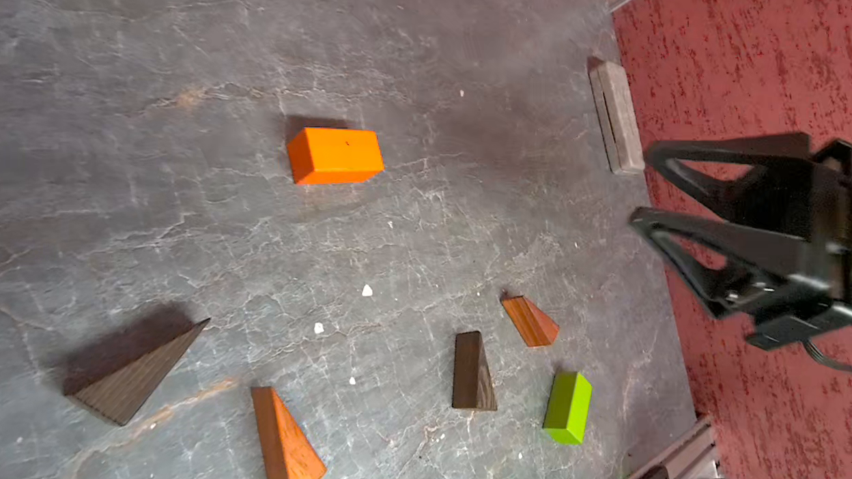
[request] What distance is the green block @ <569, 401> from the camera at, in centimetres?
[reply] I'd say 46.9 centimetres.
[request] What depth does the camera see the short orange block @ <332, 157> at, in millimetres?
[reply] I'd estimate 323 millimetres.
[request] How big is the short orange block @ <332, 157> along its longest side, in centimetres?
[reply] Somewhere around 6.5 centimetres.
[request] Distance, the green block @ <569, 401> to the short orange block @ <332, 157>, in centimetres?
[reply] About 32.3 centimetres.
